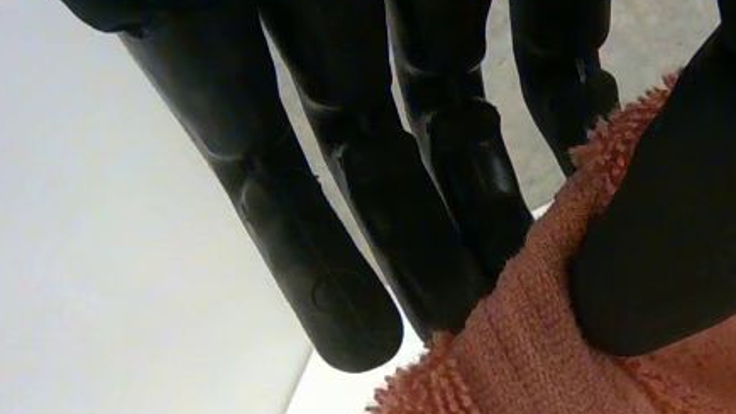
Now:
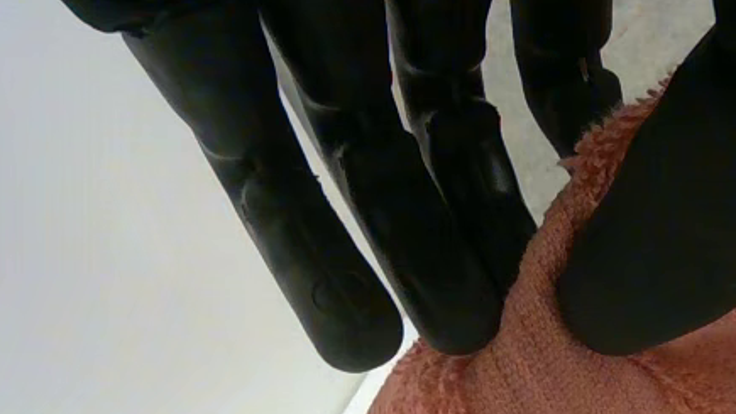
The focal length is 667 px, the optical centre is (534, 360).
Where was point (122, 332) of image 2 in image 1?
[81, 393]
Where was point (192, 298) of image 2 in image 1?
[133, 350]
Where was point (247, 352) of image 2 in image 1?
[188, 391]
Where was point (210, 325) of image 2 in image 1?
[153, 372]
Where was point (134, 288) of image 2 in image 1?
[84, 351]
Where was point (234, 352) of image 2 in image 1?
[177, 393]
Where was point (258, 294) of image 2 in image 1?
[189, 335]
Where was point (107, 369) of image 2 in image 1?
out of view
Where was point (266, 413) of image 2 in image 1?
out of view
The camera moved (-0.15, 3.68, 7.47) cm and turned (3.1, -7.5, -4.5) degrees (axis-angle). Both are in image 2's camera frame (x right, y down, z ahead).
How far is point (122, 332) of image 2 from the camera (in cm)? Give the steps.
Same point in image 1: (81, 393)
Lens distortion: small
Without the rotation = (81, 393) rotated by (-3.1, 7.5, 4.5) degrees = (195, 396)
Parallax in x = 195 - 122 = 73 px
Pixels from centre = 195 - 534 = -339 px
Depth = (focal length * move right - pixels from centre * move ahead) / parallax = (667 * (-0.15) - (-339) * 7.47) / 73 = (-100.05 - (-2532.33)) / 73 = 2432.28 / 73 = 33.3 cm
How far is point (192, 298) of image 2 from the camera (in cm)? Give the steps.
Same point in image 1: (133, 350)
Lens distortion: small
Without the rotation = (133, 350) rotated by (-3.1, 7.5, 4.5) degrees = (244, 359)
Parallax in y = 359 - 298 = 61 px
Pixels from centre = 359 - 360 = -1 px
Depth = (focal length * move down - pixels from centre * move ahead) / parallax = (667 * 3.68 - (-1) * 7.47) / 61 = (2454.56 - (-7.47)) / 61 = 2462.03 / 61 = 40.4 cm
